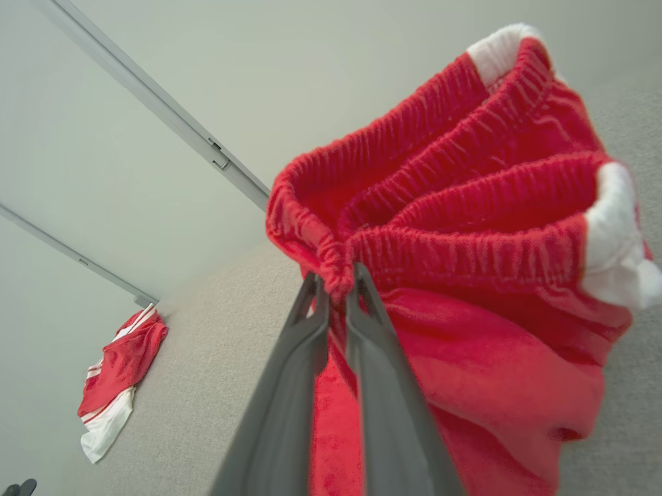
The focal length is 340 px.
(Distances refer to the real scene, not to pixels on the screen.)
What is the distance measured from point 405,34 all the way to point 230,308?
45.1 centimetres

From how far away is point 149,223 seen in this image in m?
0.973

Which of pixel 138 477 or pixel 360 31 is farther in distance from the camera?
pixel 360 31

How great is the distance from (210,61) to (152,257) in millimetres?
747

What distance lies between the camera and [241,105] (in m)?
0.638

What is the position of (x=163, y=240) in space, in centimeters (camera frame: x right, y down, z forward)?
(-50.8, -2.1, 103.2)

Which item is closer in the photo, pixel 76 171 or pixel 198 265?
pixel 76 171

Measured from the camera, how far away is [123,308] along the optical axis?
1.290m

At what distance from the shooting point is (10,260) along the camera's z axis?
3.240 ft

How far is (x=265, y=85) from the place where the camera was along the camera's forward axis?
598 mm

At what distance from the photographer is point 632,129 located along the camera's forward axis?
0.225m

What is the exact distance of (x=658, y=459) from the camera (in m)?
0.124

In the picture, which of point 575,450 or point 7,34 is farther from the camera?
point 7,34

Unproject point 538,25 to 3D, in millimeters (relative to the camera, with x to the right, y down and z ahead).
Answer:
(271, -289, 436)

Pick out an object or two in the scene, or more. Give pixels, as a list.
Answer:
- red shorts [469,228]

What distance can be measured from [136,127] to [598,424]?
0.839 m

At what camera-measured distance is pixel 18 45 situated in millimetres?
589

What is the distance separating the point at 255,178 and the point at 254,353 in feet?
1.743
